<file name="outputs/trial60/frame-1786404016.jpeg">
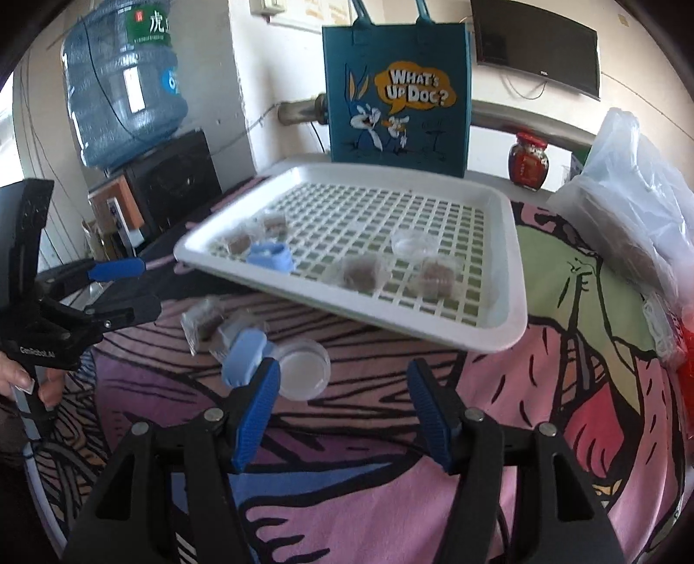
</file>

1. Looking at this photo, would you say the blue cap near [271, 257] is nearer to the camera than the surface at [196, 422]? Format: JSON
{"result": false}
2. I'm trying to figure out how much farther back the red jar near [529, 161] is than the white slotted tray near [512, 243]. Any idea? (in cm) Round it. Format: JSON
{"result_cm": 15}
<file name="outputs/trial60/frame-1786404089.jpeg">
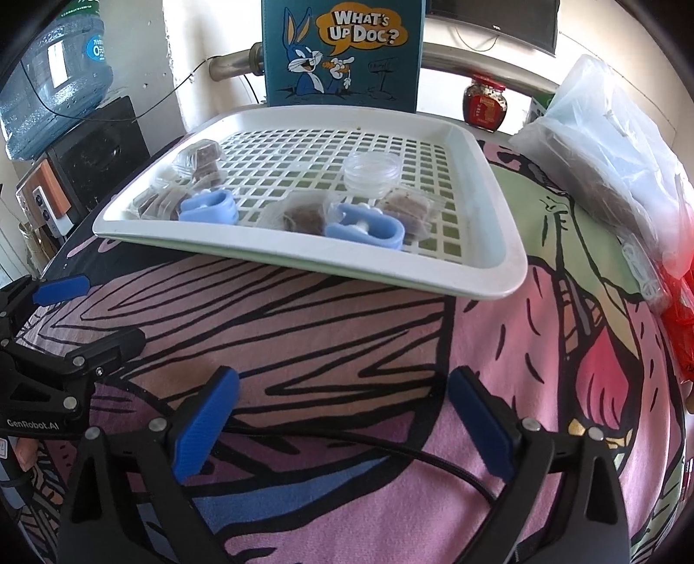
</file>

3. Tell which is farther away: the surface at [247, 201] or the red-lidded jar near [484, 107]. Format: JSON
{"result": "red-lidded jar near [484, 107]"}
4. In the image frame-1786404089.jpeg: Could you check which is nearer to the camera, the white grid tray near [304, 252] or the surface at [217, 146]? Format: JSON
{"result": "white grid tray near [304, 252]"}
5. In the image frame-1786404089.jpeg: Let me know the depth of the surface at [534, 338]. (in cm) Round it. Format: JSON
{"result_cm": 12}
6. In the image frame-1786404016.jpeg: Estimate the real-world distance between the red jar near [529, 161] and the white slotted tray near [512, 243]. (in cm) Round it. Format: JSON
{"result_cm": 31}
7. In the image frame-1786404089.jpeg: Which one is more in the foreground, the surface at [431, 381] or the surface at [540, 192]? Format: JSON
{"result": "surface at [431, 381]"}
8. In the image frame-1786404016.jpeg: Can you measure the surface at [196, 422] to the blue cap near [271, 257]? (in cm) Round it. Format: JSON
{"result_cm": 16}
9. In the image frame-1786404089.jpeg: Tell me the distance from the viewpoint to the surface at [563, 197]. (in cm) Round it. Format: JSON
{"result_cm": 22}
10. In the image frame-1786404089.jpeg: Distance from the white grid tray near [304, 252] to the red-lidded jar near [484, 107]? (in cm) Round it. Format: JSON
{"result_cm": 45}
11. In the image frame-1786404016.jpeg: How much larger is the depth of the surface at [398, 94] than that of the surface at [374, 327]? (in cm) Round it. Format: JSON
{"result_cm": 17}
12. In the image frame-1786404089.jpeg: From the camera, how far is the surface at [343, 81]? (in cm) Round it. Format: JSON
{"result_cm": 33}
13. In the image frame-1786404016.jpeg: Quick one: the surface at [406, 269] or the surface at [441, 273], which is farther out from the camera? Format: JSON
{"result": "surface at [406, 269]"}
